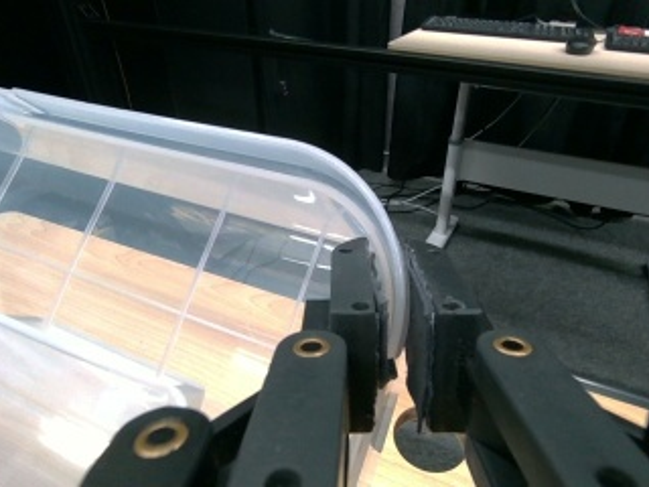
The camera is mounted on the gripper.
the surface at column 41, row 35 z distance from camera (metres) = 1.20
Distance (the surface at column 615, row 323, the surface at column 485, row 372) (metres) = 1.47
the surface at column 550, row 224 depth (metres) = 1.71
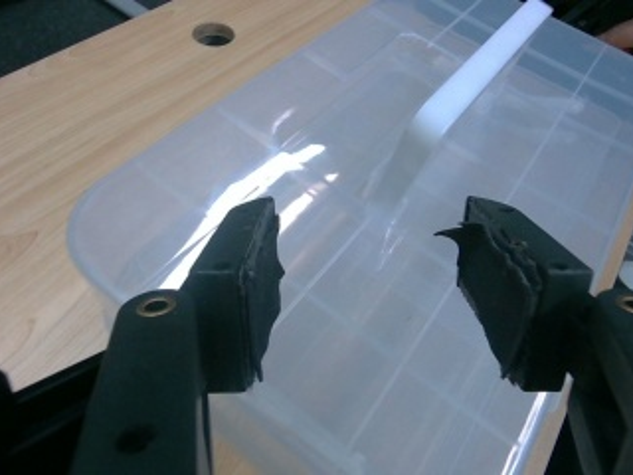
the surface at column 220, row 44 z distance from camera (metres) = 0.52
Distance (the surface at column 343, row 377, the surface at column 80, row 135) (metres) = 0.33
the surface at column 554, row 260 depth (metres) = 0.08
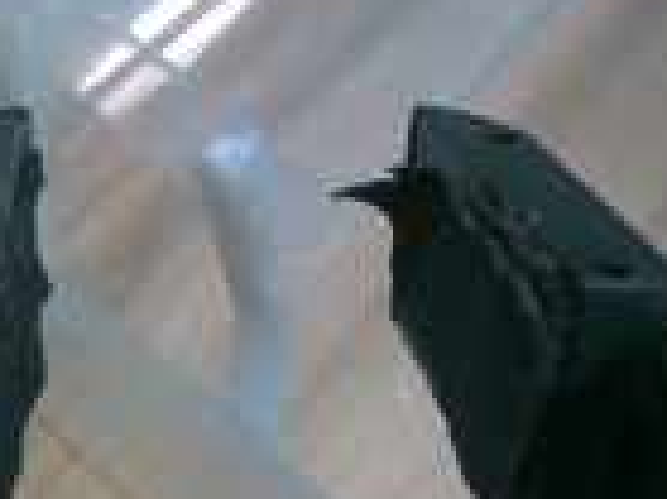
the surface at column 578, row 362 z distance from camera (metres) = 0.09
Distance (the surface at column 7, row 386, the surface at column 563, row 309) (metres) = 0.05
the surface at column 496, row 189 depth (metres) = 0.10
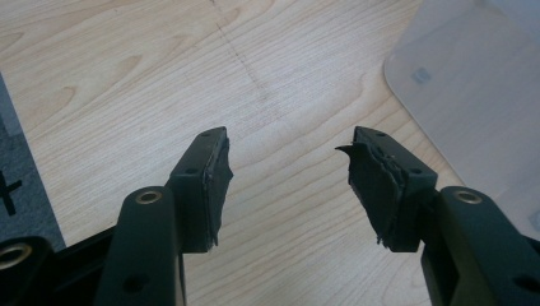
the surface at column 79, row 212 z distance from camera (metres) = 0.17
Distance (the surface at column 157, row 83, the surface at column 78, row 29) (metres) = 0.08
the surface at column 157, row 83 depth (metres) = 0.19
